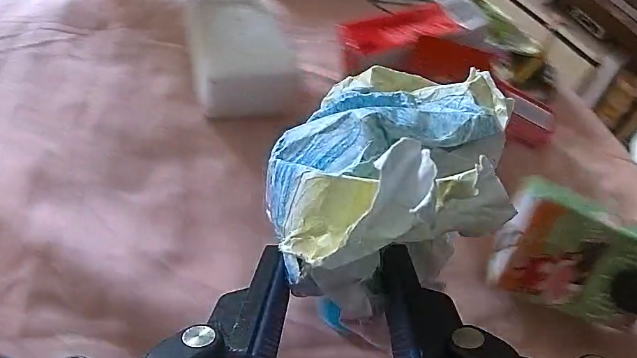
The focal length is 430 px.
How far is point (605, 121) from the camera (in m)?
1.068
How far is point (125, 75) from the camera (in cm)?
21.8
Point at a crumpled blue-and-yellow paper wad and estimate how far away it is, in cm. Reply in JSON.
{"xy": [387, 171], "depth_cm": 9.3}
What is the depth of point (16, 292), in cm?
12.6
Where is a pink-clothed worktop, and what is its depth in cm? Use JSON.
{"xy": [2, 137], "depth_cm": 16.6}
